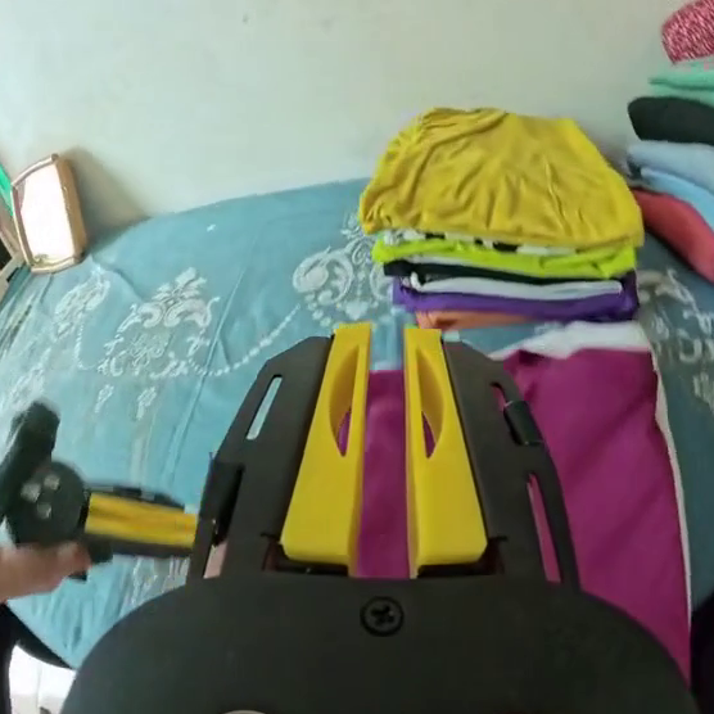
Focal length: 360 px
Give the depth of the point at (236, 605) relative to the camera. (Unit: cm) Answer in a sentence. The distance between the lens and the point at (236, 605) is 5 cm.
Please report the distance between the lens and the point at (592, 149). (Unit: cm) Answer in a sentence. The camera is separated from the point at (592, 149) by 46 cm.
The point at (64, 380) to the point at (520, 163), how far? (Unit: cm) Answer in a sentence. The distance of the point at (64, 380) from the point at (520, 163) is about 97 cm.
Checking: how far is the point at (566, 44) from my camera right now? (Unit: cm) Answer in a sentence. The point at (566, 44) appears at a camera distance of 48 cm.
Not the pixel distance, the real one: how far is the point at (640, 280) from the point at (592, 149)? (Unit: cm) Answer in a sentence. Between the point at (640, 280) and the point at (592, 149), the distance is 24 cm.
